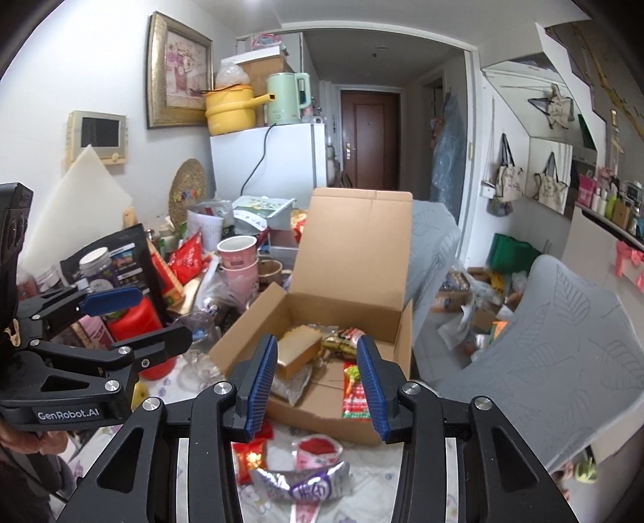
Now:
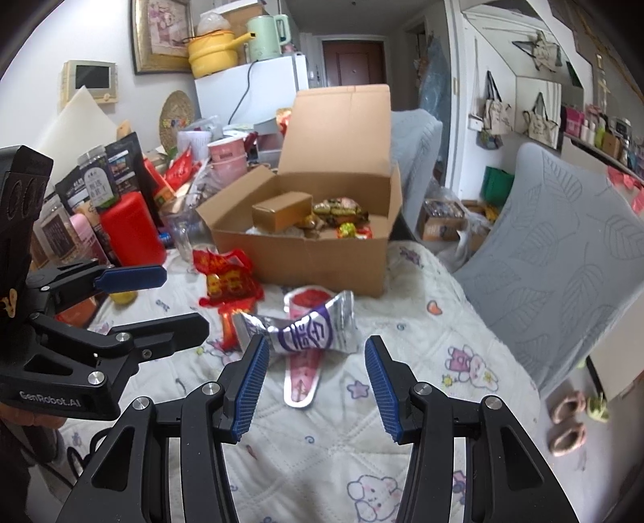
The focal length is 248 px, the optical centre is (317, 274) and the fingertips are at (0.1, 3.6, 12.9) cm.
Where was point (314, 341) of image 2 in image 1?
[317, 496]
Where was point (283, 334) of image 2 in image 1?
[292, 491]
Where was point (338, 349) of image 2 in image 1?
[335, 496]
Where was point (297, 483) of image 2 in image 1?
out of view
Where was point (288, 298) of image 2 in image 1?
[295, 444]
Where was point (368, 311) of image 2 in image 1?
[363, 462]
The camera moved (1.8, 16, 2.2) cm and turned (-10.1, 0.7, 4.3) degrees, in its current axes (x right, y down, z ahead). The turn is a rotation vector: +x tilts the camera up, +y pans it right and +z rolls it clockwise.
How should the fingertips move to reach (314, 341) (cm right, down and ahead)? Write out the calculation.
In image 1: (317, 496)
Lens distortion: too large to triangulate
Estimated depth ≈ 22.7 cm
Right of the camera = (x - centre x) × depth / focal length = (314 - 317) × 22.7 / 248 = -0.3 cm
Down from the camera = (y - centre y) × depth / focal length = (341 - 274) × 22.7 / 248 = 6.1 cm
From the fingertips = (right, down, depth) - fingertips = (-0.3, 6.1, 22.7) - (0.1, 3.6, 12.9) = (-0.4, 2.5, 9.8) cm
Between the fingers? no
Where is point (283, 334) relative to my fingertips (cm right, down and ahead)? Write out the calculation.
In image 1: (292, 491)
Lens distortion: too large to triangulate
Estimated depth ≈ 22.5 cm
Right of the camera = (x - centre x) × depth / focal length = (283 - 317) × 22.5 / 248 = -3.1 cm
Down from the camera = (y - centre y) × depth / focal length = (334 - 274) × 22.5 / 248 = 5.4 cm
From the fingertips = (right, down, depth) - fingertips = (-3.1, 5.4, 22.5) - (0.1, 3.6, 12.9) = (-3.2, 1.8, 9.6) cm
Between the fingers? no
